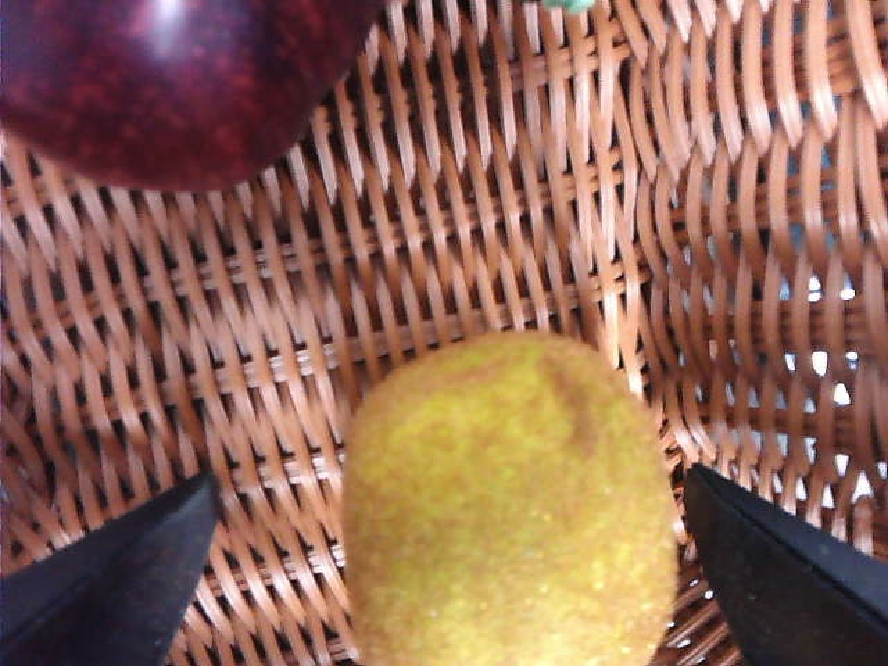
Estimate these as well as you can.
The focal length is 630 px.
Q1. how far do the fingers have to go forward to get to the woven wicker basket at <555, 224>
A1. About 1.2in.

Q2. Determine whether the brownish-orange oval fruit is within 0.6in of the end-effector fingertips. Answer yes or no.
A2. No.

Q3. If I want the fingers aimed exactly at the woven wicker basket, how do I shift them without going forward?
A3. Just 0.8in right and 1.8in up.

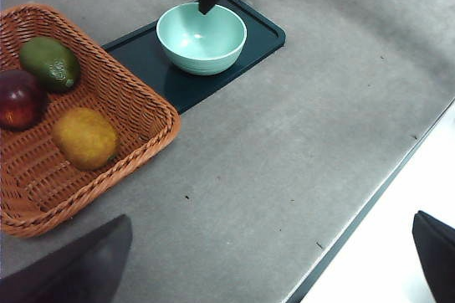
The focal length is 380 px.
Q4. how far do the fingers have to go forward to get to the wicker basket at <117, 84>
A4. About 13.4in.

Q5. Determine whether the green fruit at <51, 62> is within 38in of the end-effector fingertips. Answer yes or no.
A5. Yes.

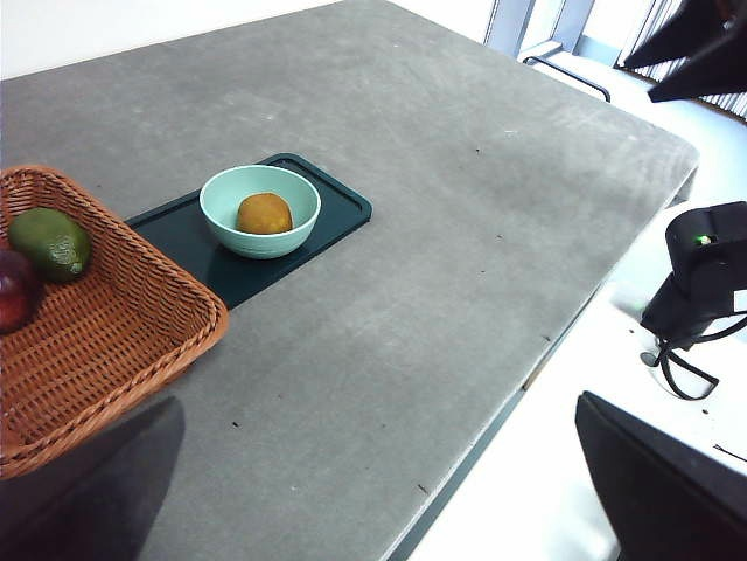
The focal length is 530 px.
Q6. how far do the fingers have to go forward to get to the golden oval fruit
A6. About 16.8in.

